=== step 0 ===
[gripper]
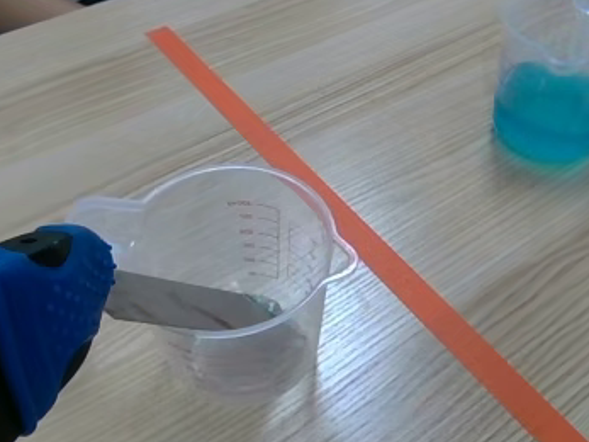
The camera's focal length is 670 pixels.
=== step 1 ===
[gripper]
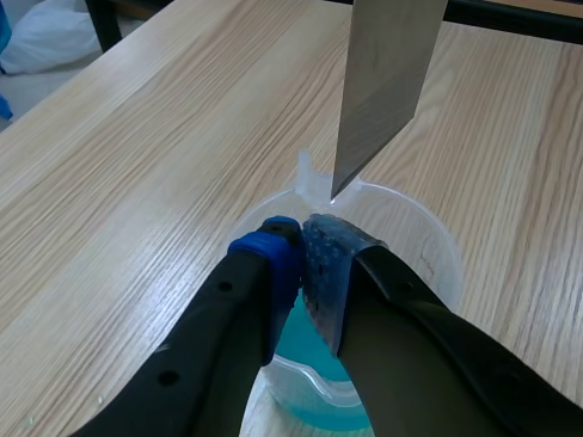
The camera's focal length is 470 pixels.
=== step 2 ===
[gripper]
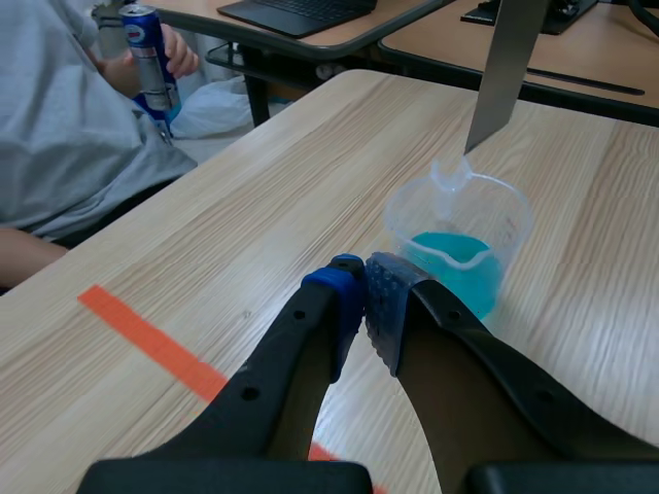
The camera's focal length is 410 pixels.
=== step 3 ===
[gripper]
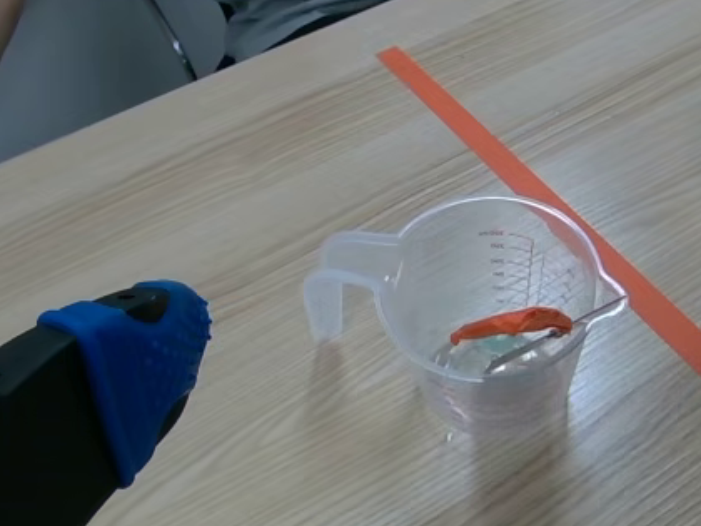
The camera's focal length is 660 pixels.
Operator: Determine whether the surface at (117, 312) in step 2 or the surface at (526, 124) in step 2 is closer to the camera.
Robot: the surface at (117, 312) in step 2
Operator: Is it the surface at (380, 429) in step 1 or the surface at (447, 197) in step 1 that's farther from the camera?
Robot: the surface at (447, 197) in step 1
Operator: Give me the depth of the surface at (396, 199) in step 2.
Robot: 29.2 centimetres
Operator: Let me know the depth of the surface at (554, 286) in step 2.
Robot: 33.0 centimetres
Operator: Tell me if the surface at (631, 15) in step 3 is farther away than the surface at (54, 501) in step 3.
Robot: yes
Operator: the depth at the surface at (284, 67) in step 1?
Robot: 42.9 centimetres
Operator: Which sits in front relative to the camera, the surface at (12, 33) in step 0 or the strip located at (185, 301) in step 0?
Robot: the strip located at (185, 301) in step 0
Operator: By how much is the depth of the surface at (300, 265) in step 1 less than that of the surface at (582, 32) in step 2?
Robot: 58.4 centimetres
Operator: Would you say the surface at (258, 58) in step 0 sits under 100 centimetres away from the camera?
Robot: yes
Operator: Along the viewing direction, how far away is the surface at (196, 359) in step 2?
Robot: 30.4 centimetres
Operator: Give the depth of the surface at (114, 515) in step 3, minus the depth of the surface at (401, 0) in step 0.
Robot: -23.4 centimetres
